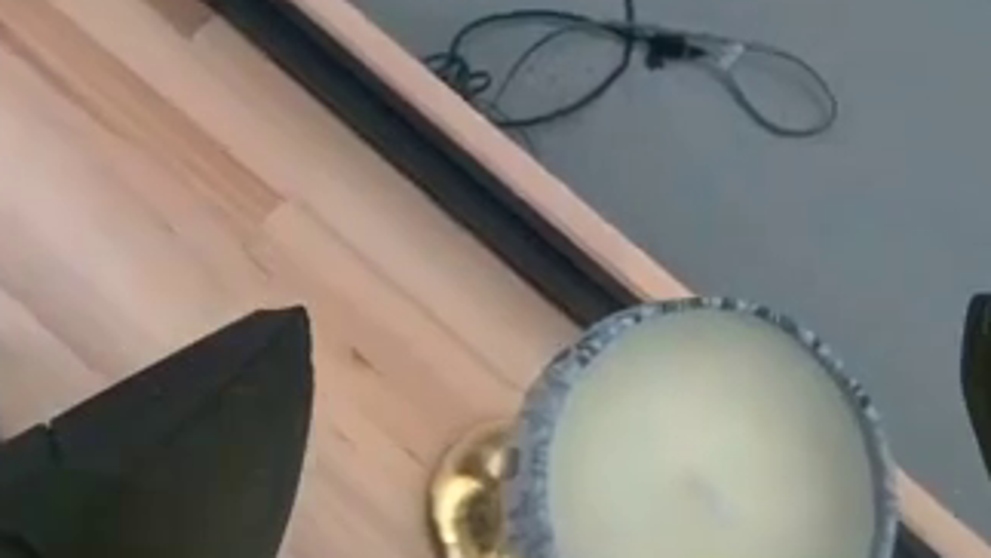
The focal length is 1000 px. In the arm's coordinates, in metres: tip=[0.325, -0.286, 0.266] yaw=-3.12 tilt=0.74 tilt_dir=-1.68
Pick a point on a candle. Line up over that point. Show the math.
Candle: at (701, 510)
Where the gripper would land: (582, 405)
Offset right in the image ≈ 0.019 m
Offset up in the image ≈ -0.015 m
Image right, in the arm's axes = (cos(yaw), sin(yaw)) = (cos(-3.12), sin(-3.12)) = (-1.000, -0.022)
Image up, in the arm's axes = (-sin(yaw), cos(yaw)) = (0.022, -1.000)
Move = offset right × image right + offset up × image up = 0.019 × (-1.000, -0.022) + (-0.015) × (0.022, -1.000) = (-0.019, 0.015) m
New position = tip + move = (0.325, -0.286) + (-0.019, 0.015) = (0.306, -0.271) m
Length of the move = √((-0.019)² + 0.015²) = 0.024 m
Lined up before the move (within 0.02 m)? 0.024 ≥ 0.02, so no
